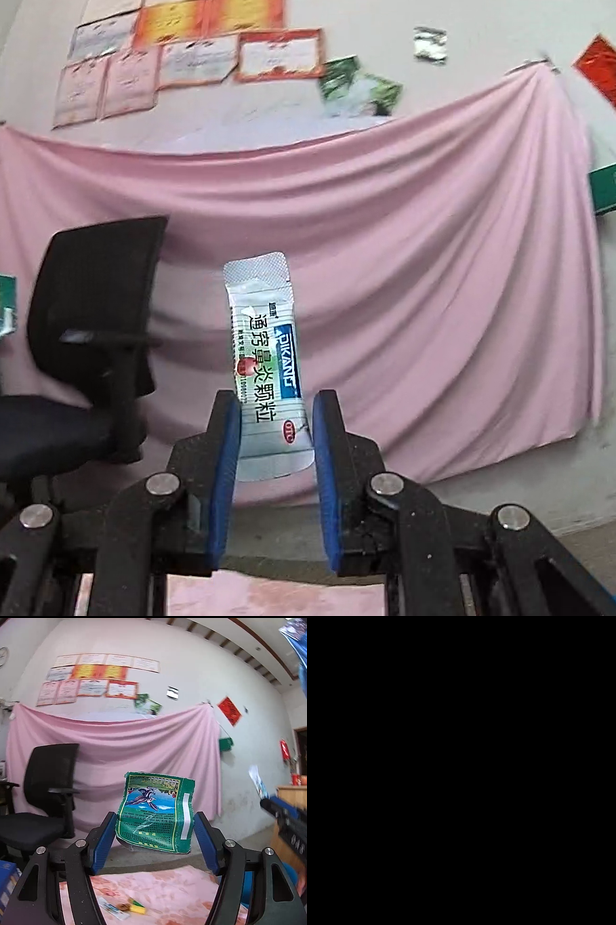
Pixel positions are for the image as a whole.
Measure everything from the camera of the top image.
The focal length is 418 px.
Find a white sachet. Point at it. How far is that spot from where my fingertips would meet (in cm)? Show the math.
Where the fingertips would meet: pixel (276, 415), depth ≈ 12.9 cm
White sachet: pixel (271, 359), depth ≈ 13.3 cm
Ahead = object depth - fingertip depth = 13.3 - 12.9 = 0.4 cm
Right of the fingertips ≈ -0.2 cm
Down from the fingertips ≈ -1.8 cm
Total distance = sqrt(ahead^2 + right^2 + down^2) = sqrt(0.4^2 + (-0.2)^2 + (-1.8)^2) = 1.9 cm
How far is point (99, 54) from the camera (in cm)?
123.7
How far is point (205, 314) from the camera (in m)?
1.07
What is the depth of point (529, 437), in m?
0.94
